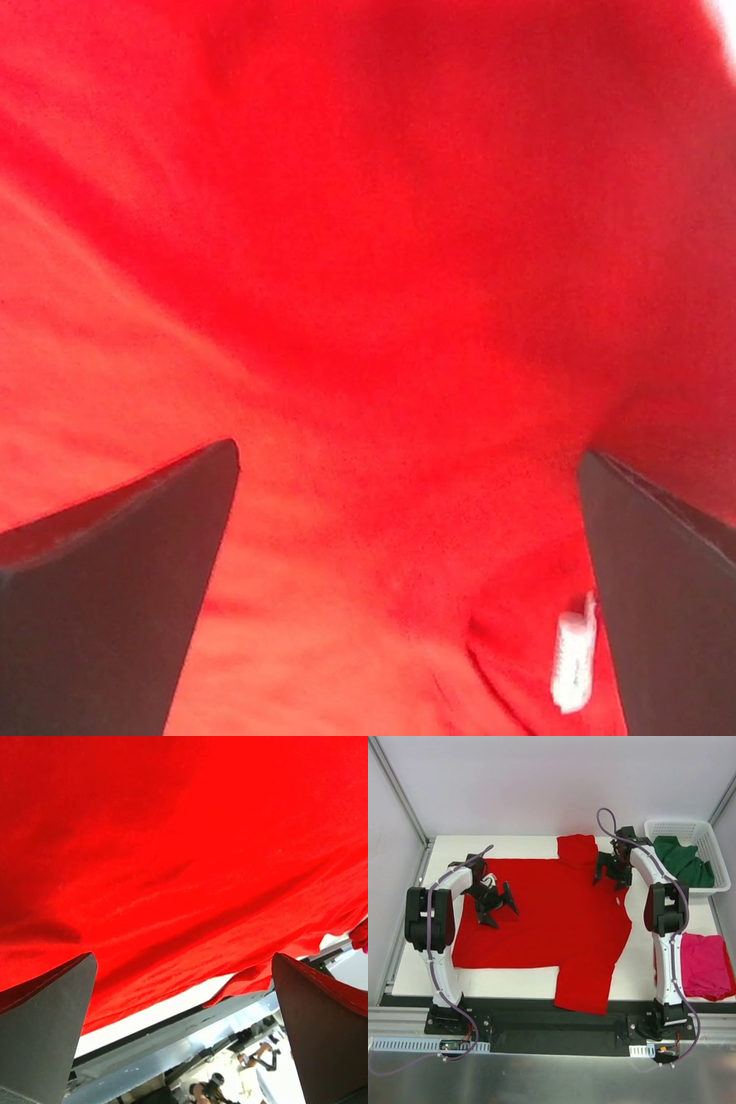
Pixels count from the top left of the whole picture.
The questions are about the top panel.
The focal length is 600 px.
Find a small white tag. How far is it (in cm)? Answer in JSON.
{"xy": [575, 657], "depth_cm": 17.5}
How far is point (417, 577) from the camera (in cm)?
19.9
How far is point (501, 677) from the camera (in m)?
0.206
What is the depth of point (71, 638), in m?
0.077
